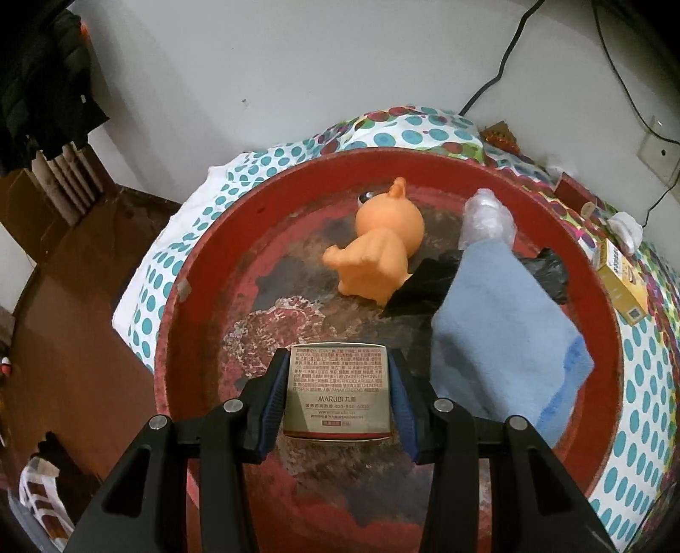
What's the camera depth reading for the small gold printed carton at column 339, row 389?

Approximately 4.0 inches.

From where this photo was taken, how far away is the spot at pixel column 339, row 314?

Approximately 6.8 inches.

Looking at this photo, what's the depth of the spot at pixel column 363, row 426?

Approximately 3.7 inches.

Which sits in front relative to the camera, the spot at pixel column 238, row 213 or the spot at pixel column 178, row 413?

The spot at pixel column 178, row 413.

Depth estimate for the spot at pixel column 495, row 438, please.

Approximately 2.4 inches.

